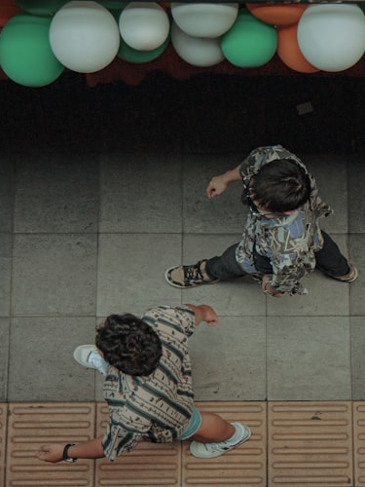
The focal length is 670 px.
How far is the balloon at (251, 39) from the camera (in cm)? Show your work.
Opposite edges: (228, 30), (272, 57)
True span ≈ 21.8 cm
Apparent span = sqrt((272 - 228)^2 + (57 - 30)^2) = 52 px
Depth = focal length * true span / apparent span = 670 * 21.8 / 52 = 280.9 cm
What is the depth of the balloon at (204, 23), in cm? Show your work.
Opposite edges: (171, 16), (237, 16)
True span ≈ 26.2 cm
Apparent span = 237 - 171 = 66 px
Depth = focal length * true span / apparent span = 670 * 26.2 / 66 = 266.0 cm
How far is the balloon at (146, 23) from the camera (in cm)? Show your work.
Opposite edges: (118, 26), (169, 26)
True span ≈ 20.9 cm
Apparent span = 169 - 118 = 51 px
Depth = focal length * true span / apparent span = 670 * 20.9 / 51 = 274.6 cm
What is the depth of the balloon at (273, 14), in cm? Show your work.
Opposite edges: (247, 8), (306, 8)
True span ≈ 23.9 cm
Apparent span = 306 - 247 = 59 px
Depth = focal length * true span / apparent span = 670 * 23.9 / 59 = 271.4 cm
